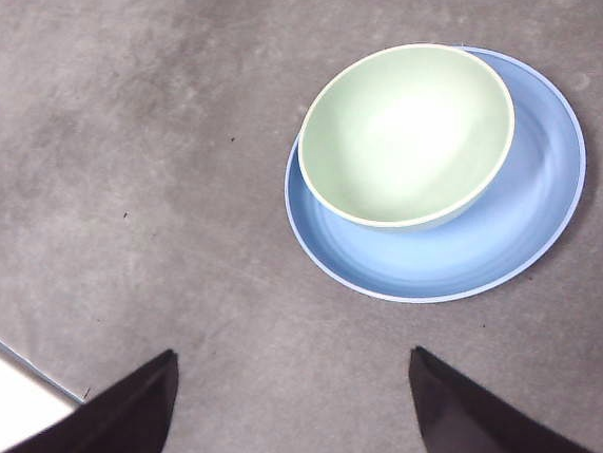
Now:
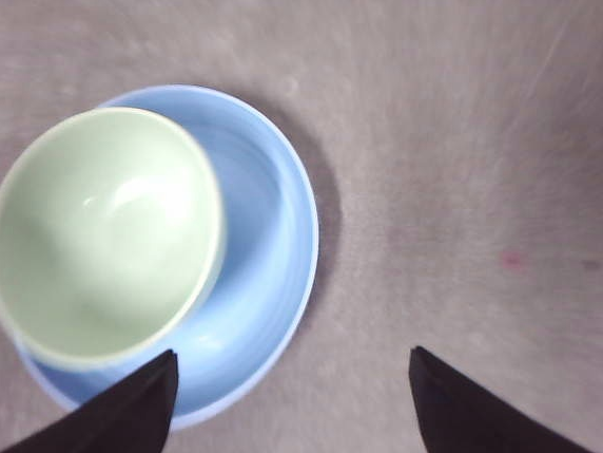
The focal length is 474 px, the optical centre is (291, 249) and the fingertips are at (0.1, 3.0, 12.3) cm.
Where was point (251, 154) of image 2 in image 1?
[525, 123]
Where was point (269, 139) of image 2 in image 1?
[552, 114]
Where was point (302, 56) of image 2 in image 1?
[601, 60]
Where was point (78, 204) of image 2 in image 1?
[362, 118]
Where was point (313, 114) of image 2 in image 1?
[596, 110]
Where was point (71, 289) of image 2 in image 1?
[339, 179]
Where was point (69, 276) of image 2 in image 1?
[340, 169]
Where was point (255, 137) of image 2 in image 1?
[538, 110]
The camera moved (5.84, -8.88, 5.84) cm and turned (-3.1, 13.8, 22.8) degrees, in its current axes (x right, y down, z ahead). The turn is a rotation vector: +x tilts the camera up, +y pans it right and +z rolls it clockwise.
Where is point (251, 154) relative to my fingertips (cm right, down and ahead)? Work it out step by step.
Same point in image 1: (525, 123)
Lens distortion: small
Without the rotation = (525, 123) rotated by (3.1, -13.8, -22.8) degrees = (335, 50)
Parallax in y = 50 − 154 = -104 px
Pixels from centre = 50 − 249 = -199 px
Depth = (focal length × move down − pixels from centre × move ahead) / parallax = (474 × (-8.88) − (-199) × 5.84) / (-104) = (-4209.12 − (-1162.16)) / (-104) = -3046.96 / (-104) = 29.3 cm
Right of the camera = (x − centre x) × depth / focal length = (251 − 291) × 29.3 / 474 = -2.5 cm
Down from the camera = (y − centre y) × depth / focal length = (154 − 249) × 29.3 / 474 = -5.9 cm
From the fingertips = (right, down, depth) − fingertips = (-2.5, -5.9, 29.3) − (0.1, 3.0, 12.3) = (-2.6, -8.9, 17.0) cm
Between the fingers? no
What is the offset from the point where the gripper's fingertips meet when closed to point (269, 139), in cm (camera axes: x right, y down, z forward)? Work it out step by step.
Same point in image 1: (552, 114)
Lens distortion: small
Without the rotation = (552, 114) rotated by (3.1, -13.8, -22.8) degrees = (354, 34)
Parallax in y = 34 − 139 = -105 px
Pixels from centre = 34 − 249 = -215 px
Depth = (focal length × move down − pixels from centre × move ahead) / parallax = (474 × (-8.88) − (-215) × 5.84) / (-105) = (-4209.12 − (-1255.6)) / (-105) = -2953.52 / (-105) = 28.1 cm
Right of the camera = (x − centre x) × depth / focal length = (269 − 291) × 28.1 / 474 = -1.3 cm
Down from the camera = (y − centre y) × depth / focal length = (139 − 249) × 28.1 / 474 = -6.5 cm
From the fingertips = (right, down, depth) − fingertips = (-1.3, -6.5, 28.1) − (0.1, 3.0, 12.3) = (-1.4, -9.5, 15.8) cm
Between the fingers? no
